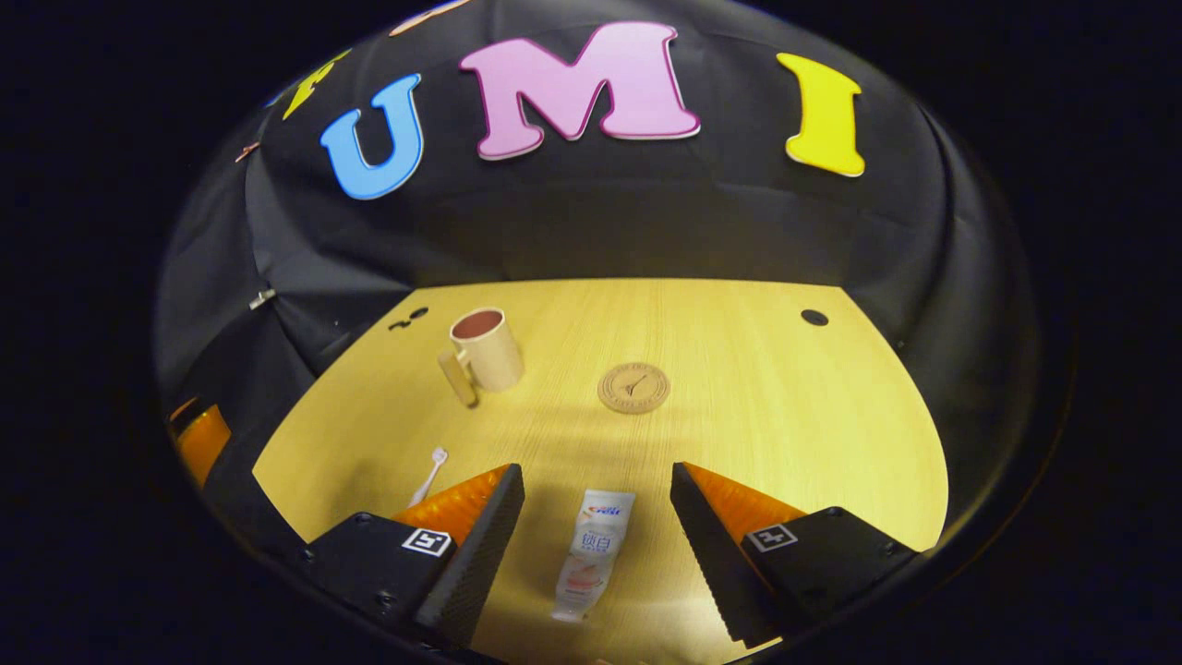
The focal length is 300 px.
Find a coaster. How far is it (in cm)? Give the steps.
Position in the image: (634, 386)
Edge pixels: (597, 388), (669, 388)
Span in pixels = 669 - 597 = 72 px
Real span ≈ 9.1 cm
Distance from the camera = focal length × real span / span in pixels = 300 × 9.1 / 72 = 37.9 cm
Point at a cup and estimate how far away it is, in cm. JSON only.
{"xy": [486, 351], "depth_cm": 35.1}
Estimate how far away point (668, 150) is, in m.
0.37
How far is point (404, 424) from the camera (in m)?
0.35
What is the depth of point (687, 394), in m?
0.35
